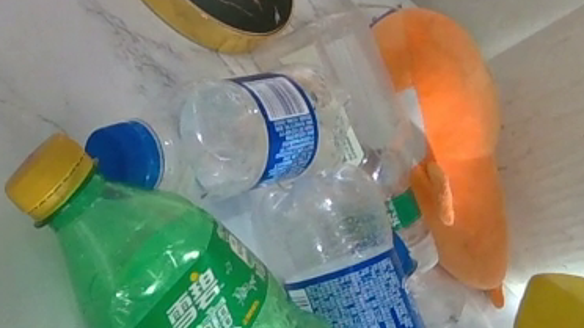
Q1. In pixel coordinates where y counts downward from the top row, which of the green bottle at 175,294 or the yellow cap at 55,170 has the larger y value?
A1. The green bottle.

Q2. Suppose the robot spins its wrist half a turn around the camera's viewing axis. Would the green bottle at 175,294 then appear right or left of the yellow cap at 55,170?
A2. Left.

Q3. Which horizontal direction in the camera image points from the yellow cap at 55,170 toward the green bottle at 175,294: right or left?
A3. Right.

